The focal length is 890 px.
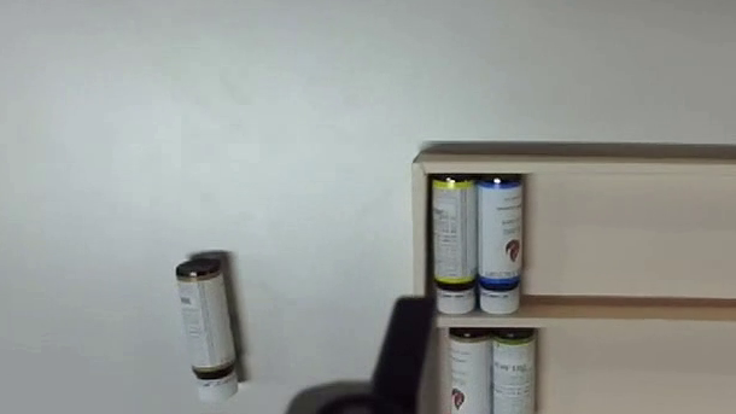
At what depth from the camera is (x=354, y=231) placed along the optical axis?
50.0cm

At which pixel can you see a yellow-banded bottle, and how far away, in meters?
(455, 234), 0.470 meters

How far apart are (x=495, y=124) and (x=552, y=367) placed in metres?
0.144

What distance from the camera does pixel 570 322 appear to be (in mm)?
476

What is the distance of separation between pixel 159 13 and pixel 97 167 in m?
0.091

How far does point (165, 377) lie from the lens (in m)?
0.539

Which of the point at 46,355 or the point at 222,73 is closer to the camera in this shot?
the point at 222,73

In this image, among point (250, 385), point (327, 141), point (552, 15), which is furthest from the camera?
point (250, 385)

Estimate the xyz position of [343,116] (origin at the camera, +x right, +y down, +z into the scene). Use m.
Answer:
(-0.012, -0.048, 0.484)

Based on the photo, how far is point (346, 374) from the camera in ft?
1.718

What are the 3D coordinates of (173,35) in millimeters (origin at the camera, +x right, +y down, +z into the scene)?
(-98, -88, 485)

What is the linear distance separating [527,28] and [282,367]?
0.239 meters

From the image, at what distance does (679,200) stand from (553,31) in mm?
116

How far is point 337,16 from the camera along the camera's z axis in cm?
47.0

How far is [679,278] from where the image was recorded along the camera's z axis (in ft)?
1.567

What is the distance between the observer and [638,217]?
47.3 cm

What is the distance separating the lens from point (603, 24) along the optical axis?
1.480 feet

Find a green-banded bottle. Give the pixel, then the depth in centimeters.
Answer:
(514, 386), 49.1 centimeters
